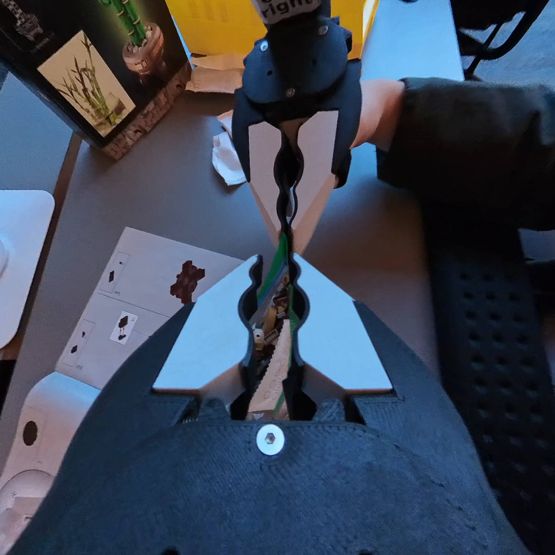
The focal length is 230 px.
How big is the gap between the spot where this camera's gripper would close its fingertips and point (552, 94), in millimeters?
296

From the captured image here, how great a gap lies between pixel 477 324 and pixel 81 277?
0.474 m

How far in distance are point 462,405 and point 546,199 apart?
22.0cm

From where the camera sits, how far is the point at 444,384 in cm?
24.6

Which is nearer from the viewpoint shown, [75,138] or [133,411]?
[133,411]

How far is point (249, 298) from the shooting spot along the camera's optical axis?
0.332ft

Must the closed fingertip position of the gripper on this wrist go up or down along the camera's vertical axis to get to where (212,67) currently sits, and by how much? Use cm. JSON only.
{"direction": "up", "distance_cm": 29.4}

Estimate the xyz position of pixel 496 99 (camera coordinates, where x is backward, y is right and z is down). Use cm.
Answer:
(-21.0, 19.8, -16.1)

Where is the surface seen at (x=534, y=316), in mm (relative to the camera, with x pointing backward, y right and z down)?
(-242, 267, 41)

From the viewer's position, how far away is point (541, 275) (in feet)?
1.045

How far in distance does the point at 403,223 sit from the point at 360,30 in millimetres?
249

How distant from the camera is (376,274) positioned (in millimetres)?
285

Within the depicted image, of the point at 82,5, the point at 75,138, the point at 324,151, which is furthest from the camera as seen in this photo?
the point at 75,138

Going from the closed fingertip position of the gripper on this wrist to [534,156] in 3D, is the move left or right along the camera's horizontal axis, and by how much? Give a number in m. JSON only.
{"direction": "right", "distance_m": 0.237}

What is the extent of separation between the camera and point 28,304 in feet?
1.007

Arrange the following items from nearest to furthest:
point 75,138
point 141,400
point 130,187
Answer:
point 141,400
point 130,187
point 75,138

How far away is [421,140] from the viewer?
229mm

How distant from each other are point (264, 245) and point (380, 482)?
0.273 meters

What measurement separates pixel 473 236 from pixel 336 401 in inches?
11.98

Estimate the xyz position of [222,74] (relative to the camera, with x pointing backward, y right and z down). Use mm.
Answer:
(-344, -81, -300)

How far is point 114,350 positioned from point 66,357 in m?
0.061

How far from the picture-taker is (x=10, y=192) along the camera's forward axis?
0.343 metres

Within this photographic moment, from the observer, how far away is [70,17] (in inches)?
9.26

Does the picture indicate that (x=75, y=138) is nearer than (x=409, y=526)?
No

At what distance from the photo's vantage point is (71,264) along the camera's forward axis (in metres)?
0.313

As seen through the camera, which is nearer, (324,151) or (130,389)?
(130,389)

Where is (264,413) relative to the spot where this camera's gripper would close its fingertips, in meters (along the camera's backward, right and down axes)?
(-0.073, -0.012, 0.146)
